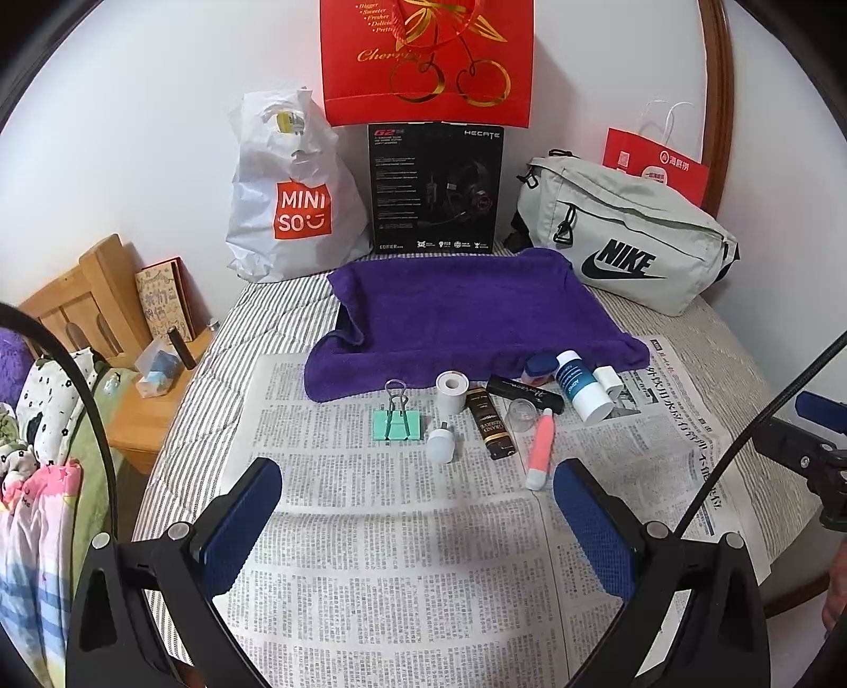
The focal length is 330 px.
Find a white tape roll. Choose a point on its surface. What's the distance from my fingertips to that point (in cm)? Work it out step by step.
Where the fingertips would meet: at (417, 452), depth ~ 13.1 cm
White tape roll: at (451, 385), depth ~ 30.2 cm
Ahead = object depth - fingertip depth = 30.2 - 13.1 = 17.1 cm
Right of the fingertips ~ 3.1 cm
Down from the fingertips ~ -1.8 cm
Straight-line distance = sqrt(ahead**2 + right**2 + down**2) = sqrt(17.1**2 + 3.1**2 + (-1.8)**2) = 17.5 cm
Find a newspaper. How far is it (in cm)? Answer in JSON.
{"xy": [389, 569], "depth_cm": 19.7}
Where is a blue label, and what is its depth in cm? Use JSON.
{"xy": [575, 376], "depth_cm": 29.4}
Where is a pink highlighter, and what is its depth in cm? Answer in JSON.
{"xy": [539, 457], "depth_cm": 25.1}
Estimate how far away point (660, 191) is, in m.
0.365
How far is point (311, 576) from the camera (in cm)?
19.1
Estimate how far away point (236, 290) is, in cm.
66.7
